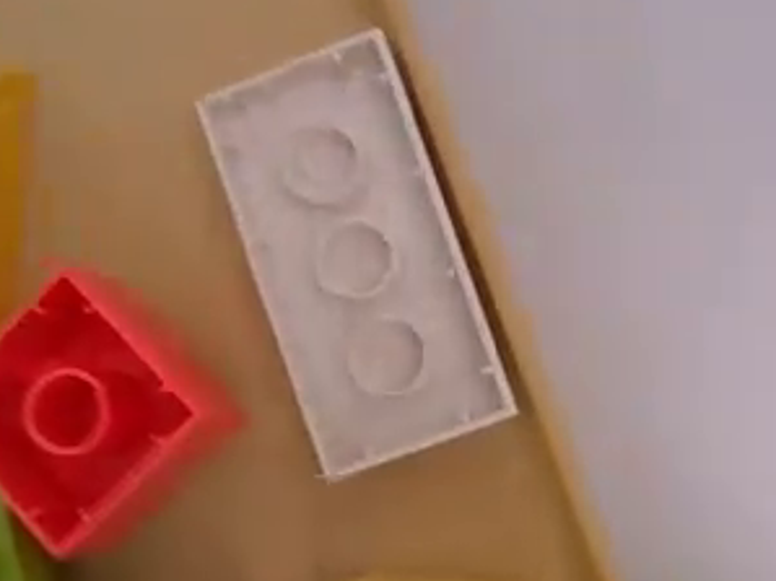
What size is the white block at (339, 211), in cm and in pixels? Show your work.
True size ≈ 6.4 cm
Edges: (287, 65), (423, 447)
Size in the image = √((423 − 287)² + (447 − 65)²) = 405 px
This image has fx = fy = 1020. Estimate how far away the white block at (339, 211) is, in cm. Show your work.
Distance = focal length × true size ÷ size in the image = 1020 × 6.4 ÷ 405 = 16.1 cm
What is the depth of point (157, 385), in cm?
15.5
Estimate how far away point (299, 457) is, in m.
0.171
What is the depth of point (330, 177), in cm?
16.0
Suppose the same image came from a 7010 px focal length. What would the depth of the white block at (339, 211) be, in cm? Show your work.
Distance = focal length × true size ÷ size in the image = 7010 × 6.4 ÷ 405 = 110.8 cm
